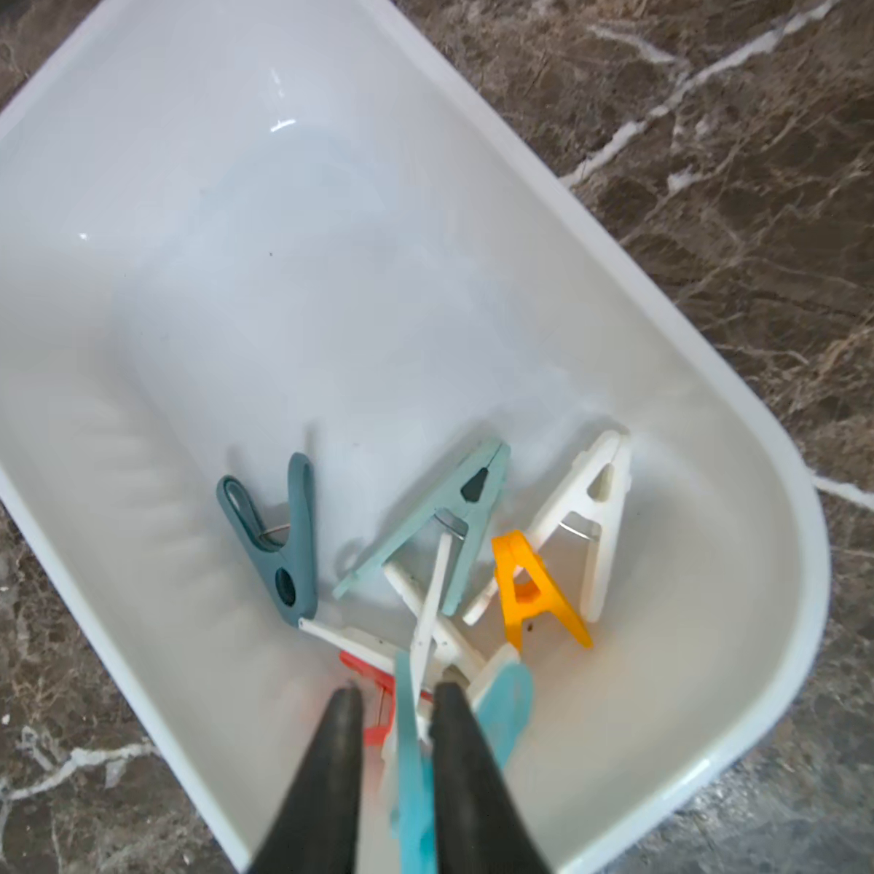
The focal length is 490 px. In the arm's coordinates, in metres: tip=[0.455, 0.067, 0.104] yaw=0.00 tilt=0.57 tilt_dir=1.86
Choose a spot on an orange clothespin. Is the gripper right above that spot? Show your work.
Orange clothespin: pixel (531, 599)
Going straight down, the gripper lands at: (438, 607)
Gap right in the image ≈ 0.031 m
Gap up in the image ≈ 0.007 m
Image right, in the arm's axes = (cos(yaw), sin(yaw)) = (cos(0.00), sin(0.00)) = (1.000, 0.000)
Image up, in the arm's axes = (-sin(yaw), cos(yaw)) = (0.000, 1.000)
Move = gap right × image right + gap up × image up = 0.031 × (1.000, 0.000) + 0.007 × (0.000, 1.000) = (0.031, 0.007) m
Target = tip + move = (0.455, 0.067) + (0.031, 0.007) = (0.486, 0.074) m
Length of the move = √(0.031² + 0.007²) = 0.032 m
Lined up (within 0.02 m)? 0.032 ≥ 0.02, so no
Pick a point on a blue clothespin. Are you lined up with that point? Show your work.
Blue clothespin: pixel (283, 562)
Going straight down, the gripper lands at: (438, 607)
Gap right in the image ≈ -0.055 m
Gap up in the image ≈ 0.014 m
Image right, in the arm's axes = (cos(yaw), sin(yaw)) = (cos(0.00), sin(0.00)) = (1.000, 0.000)
Image up, in the arm's axes = (-sin(yaw), cos(yaw)) = (0.000, 1.000)
Move = gap right × image right + gap up × image up = -0.055 × (1.000, 0.000) + 0.014 × (0.000, 1.000) = (-0.055, 0.014) m
Target = tip + move = (0.455, 0.067) + (-0.055, 0.014) = (0.400, 0.081) m
Length of the move = √((-0.055)² + 0.014²) = 0.057 m
Lined up (within 0.02 m)? 0.057 ≥ 0.02, so no
